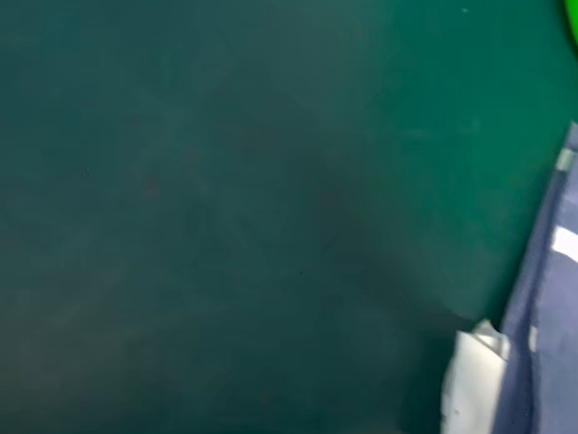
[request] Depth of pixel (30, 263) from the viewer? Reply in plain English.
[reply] Looks like 0.105 m.
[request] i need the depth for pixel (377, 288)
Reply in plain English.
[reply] 0.118 m, roughly.
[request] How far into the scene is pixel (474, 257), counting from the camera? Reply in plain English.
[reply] It's 0.126 m away.
